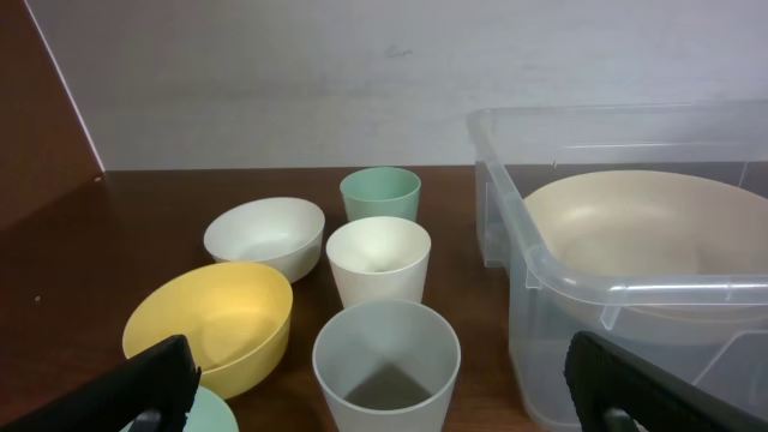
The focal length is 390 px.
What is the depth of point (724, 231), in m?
0.339
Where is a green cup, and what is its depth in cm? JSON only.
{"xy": [379, 190], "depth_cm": 41.0}
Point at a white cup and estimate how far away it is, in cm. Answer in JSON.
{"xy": [377, 247], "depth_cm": 33.1}
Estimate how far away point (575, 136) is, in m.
0.393
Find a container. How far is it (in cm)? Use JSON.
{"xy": [543, 144], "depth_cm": 39.9}
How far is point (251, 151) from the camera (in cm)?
64.1
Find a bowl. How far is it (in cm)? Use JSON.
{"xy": [225, 304], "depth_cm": 34.3}
